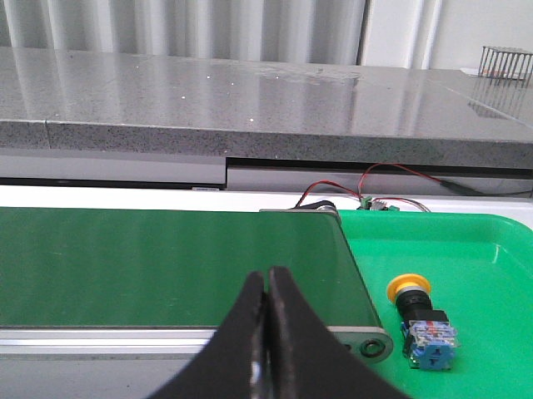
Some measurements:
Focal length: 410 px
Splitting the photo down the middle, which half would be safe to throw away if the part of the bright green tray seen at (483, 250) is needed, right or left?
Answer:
left
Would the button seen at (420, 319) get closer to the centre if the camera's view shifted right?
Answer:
yes
